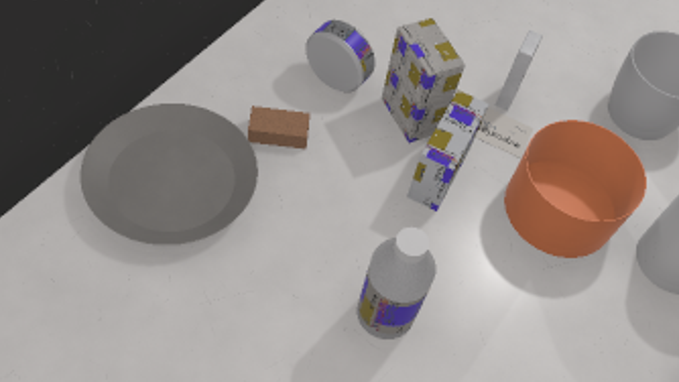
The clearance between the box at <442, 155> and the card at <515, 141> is 20 mm.
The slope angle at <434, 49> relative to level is 0°.
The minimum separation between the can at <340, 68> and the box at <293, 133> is 65 mm.
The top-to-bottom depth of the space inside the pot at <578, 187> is 76 mm.
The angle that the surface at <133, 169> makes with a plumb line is 90°.
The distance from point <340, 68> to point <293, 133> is 104 mm.
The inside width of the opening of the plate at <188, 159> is 189 mm.
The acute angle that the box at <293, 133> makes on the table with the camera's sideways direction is 4°.
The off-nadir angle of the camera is 35°.
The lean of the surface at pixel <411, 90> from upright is 0°.
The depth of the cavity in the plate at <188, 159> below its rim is 17 mm.
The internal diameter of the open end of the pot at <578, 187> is 135 mm.
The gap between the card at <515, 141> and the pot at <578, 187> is 16 mm.
